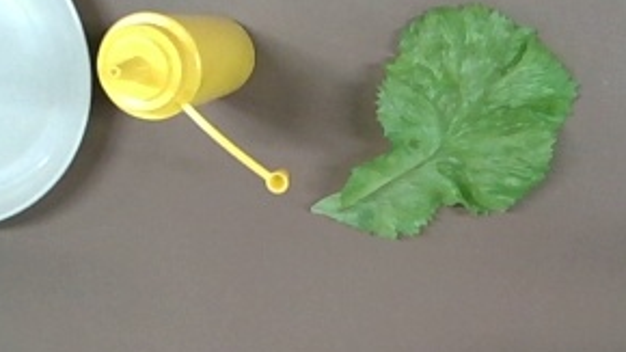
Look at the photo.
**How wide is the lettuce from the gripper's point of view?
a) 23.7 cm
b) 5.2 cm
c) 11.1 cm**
c

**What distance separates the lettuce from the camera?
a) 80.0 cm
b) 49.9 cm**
b

